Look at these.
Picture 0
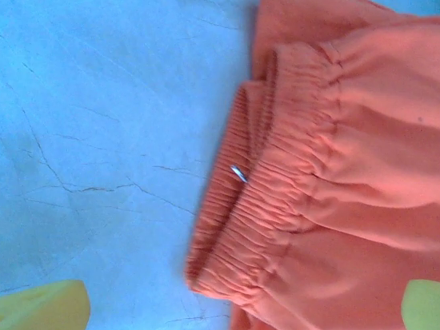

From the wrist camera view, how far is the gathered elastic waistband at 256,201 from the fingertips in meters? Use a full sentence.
The gathered elastic waistband at 256,201 lies roughly 0.101 m from the fingertips.
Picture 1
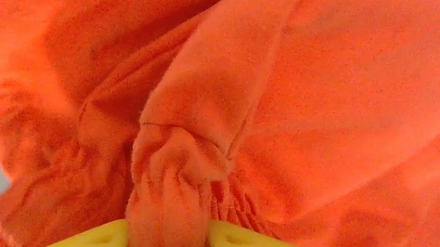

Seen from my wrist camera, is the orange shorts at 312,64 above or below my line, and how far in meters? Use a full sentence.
The tool-frame vertical offset from the gripper line to the orange shorts at 312,64 comes out to 0.022 m up.
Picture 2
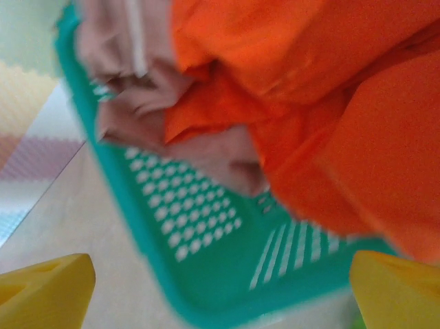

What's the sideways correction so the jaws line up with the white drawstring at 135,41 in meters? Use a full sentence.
In the left-right direction, the white drawstring at 135,41 is displaced from the claw by 0.050 m to the left.
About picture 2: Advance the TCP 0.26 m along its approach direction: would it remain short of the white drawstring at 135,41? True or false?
False.
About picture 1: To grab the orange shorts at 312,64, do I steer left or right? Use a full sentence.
To line up with the orange shorts at 312,64, the gripper must shift right.
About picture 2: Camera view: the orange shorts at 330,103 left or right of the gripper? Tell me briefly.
The orange shorts at 330,103 lie to the gripper's right.
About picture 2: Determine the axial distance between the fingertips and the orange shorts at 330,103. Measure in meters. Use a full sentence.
The axial distance from the jaws to the orange shorts at 330,103 is 0.110 m.
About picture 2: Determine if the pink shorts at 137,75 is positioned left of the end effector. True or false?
True.
